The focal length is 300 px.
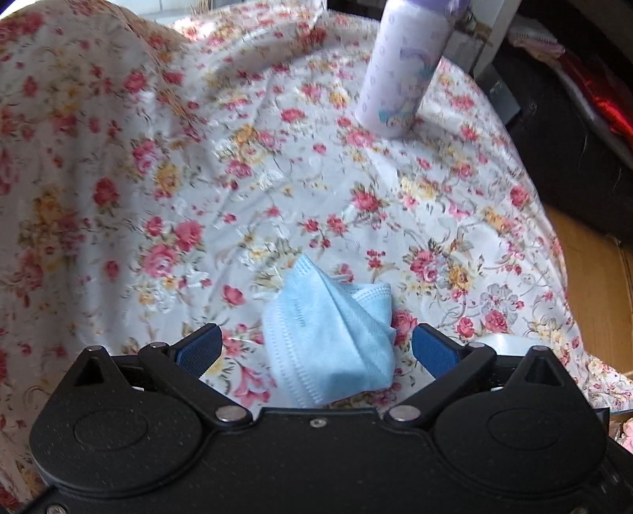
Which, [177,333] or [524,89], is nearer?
[177,333]

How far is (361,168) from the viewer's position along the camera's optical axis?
252mm

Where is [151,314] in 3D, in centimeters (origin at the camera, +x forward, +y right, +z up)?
(17.8, -11.6, -3.8)

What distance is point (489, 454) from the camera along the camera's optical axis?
1.67 inches

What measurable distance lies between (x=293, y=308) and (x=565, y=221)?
3.950 feet

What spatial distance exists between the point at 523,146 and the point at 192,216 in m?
0.88

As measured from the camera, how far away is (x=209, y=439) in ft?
0.17

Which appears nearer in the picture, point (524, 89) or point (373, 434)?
point (373, 434)

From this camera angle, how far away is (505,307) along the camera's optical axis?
0.693 feet

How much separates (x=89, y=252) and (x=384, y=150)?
27.1cm

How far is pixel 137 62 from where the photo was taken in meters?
0.19

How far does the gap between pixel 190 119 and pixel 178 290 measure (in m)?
0.17

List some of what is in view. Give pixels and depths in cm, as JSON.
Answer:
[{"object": "crumpled light-blue face mask", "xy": [332, 340], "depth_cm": 13.6}, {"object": "floral cloth", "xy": [237, 178], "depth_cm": 23.4}]

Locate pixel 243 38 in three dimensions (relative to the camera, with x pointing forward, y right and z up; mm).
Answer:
(288, -95, 277)

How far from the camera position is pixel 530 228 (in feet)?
0.83

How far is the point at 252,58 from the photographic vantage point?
293mm

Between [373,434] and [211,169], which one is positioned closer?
[373,434]

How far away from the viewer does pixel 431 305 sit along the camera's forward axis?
0.20 metres
